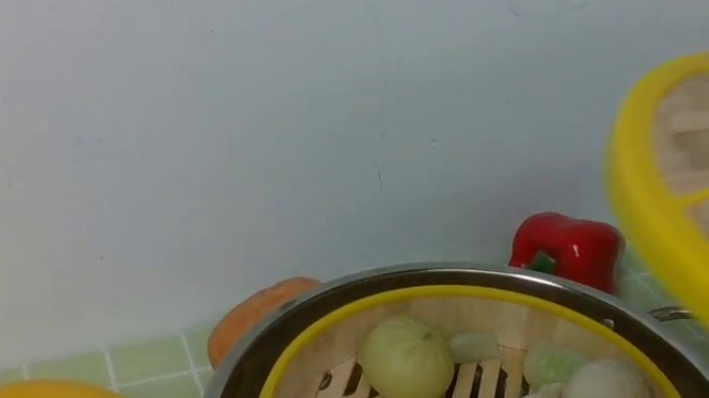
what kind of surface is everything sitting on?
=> light green tiled counter
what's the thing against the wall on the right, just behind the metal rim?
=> a red bell pepper
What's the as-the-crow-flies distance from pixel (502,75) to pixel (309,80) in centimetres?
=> around 13.1 cm
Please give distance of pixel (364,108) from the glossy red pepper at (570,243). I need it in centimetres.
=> around 16.0 cm
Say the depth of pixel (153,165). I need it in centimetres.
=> around 56.2 cm
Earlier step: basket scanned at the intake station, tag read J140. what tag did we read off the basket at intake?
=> J140
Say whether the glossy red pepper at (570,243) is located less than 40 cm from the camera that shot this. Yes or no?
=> no
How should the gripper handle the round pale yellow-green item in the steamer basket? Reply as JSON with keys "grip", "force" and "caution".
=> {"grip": "wide grasp around the middle", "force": "gentle, just enough to stop it slipping", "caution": "don't hit the raised rim on the way out"}
